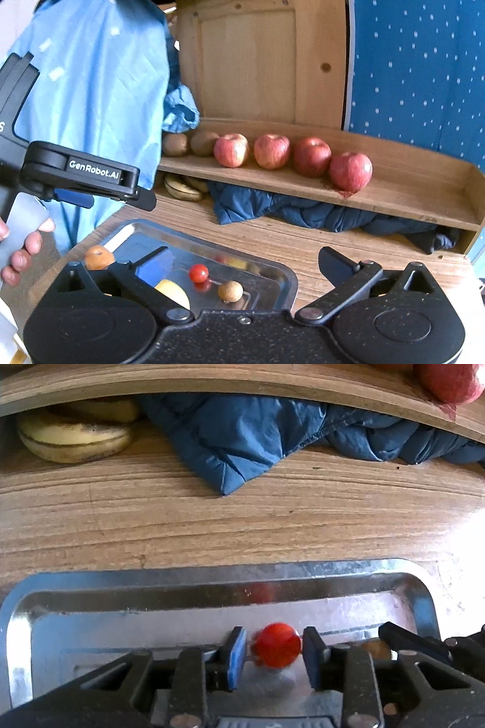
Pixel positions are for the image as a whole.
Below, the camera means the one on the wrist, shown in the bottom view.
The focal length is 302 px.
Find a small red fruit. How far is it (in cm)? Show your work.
Location: (276, 644)
Endpoints: (265, 626), (287, 666)
Size in the image = √((287 - 265)² + (666 - 626)²) = 46 px
Physical size ≈ 2.6 cm
Depth = focal length · physical size / size in the image = 302 · 2.6 / 46 = 17.1 cm
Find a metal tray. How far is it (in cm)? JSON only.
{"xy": [206, 582], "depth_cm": 16.4}
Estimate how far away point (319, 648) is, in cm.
10.8
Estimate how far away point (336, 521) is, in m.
0.22
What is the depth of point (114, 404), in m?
0.18
